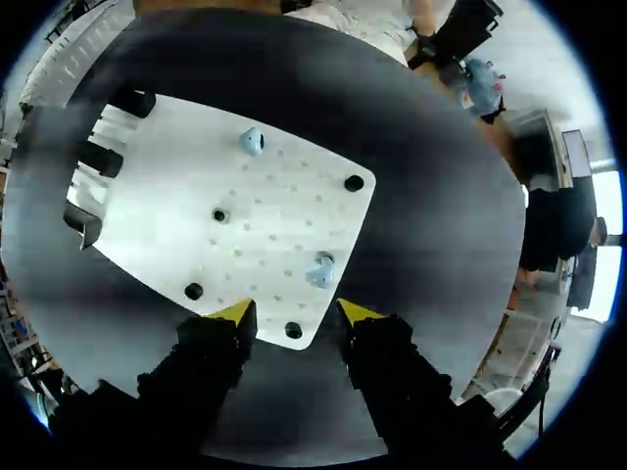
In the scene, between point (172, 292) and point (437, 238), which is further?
point (437, 238)

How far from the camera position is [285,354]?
0.506 ft

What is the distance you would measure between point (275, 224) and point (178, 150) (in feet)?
0.332

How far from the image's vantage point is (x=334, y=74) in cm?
16.6

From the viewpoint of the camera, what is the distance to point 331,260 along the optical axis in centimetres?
14.2

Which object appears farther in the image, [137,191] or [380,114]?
[380,114]

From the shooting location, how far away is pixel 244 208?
0.478 feet

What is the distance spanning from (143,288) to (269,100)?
0.198 m

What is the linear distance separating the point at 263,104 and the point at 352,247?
14.3 cm

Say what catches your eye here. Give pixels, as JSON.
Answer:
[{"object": "blue earbud", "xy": [320, 270]}]

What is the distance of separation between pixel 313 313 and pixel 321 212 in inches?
3.09

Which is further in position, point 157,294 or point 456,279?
point 456,279

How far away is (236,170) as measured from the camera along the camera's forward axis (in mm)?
145

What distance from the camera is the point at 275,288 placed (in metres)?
0.148

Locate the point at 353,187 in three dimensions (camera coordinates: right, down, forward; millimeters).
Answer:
(38, -31, 150)

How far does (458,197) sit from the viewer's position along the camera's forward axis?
18.7cm

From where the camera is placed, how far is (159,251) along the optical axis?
135mm

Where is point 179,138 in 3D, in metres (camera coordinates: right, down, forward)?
(-0.101, -0.074, 0.138)
